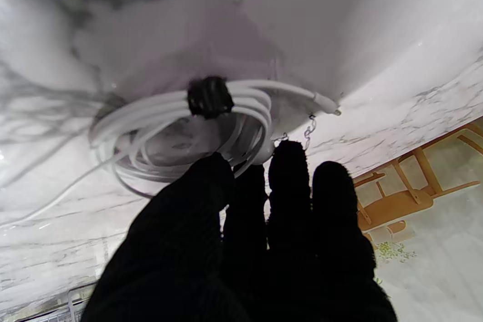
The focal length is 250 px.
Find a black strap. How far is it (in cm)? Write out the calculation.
Pixel: (209, 100)
Edges: (188, 103), (229, 92)
Span in pixels = √((229 − 188)² + (103 − 92)²) = 42 px
Real span ≈ 1.2 cm
Distance from the camera = focal length × real span ÷ span in pixels = 250 × 1.2 ÷ 42 = 7.1 cm
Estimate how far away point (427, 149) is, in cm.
60.9
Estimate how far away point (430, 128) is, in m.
0.280
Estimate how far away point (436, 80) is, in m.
0.143
